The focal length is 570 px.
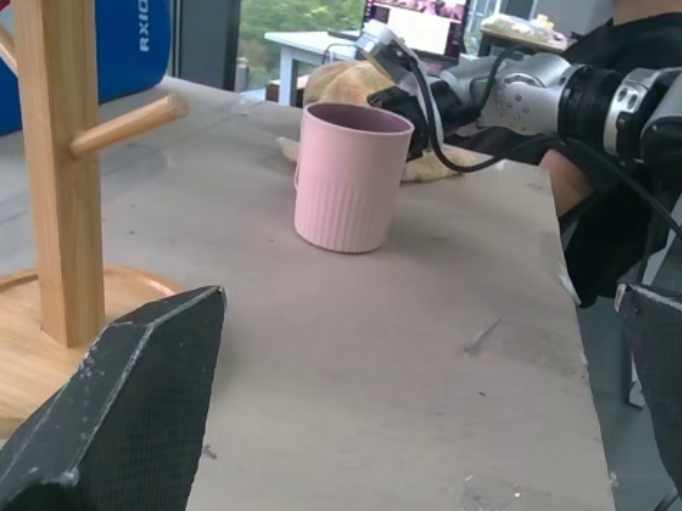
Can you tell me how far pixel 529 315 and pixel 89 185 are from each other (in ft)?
0.932

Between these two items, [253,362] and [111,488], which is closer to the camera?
[111,488]

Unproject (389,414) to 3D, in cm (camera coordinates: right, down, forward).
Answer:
(2.4, 7.8, 27.4)

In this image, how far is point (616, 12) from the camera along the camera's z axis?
882 millimetres

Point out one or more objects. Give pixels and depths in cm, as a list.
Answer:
- person (638, 53): 84.2 cm

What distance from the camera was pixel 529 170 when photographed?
2.432ft

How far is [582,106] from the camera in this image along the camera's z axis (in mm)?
436

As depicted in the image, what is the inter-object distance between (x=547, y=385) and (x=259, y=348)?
16.4 cm

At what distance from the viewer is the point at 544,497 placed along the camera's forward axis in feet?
0.798

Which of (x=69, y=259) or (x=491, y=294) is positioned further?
(x=491, y=294)

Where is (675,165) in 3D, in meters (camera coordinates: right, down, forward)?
(0.233, -0.063, 0.382)

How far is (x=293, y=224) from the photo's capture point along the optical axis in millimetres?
447

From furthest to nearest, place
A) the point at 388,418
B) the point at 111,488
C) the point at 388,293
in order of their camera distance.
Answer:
the point at 388,293 > the point at 388,418 > the point at 111,488

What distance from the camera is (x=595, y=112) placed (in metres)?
0.429

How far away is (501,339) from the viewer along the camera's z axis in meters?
0.352

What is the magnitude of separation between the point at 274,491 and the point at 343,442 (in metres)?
0.042

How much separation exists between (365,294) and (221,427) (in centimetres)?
15.2

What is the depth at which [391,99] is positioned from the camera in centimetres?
47.4
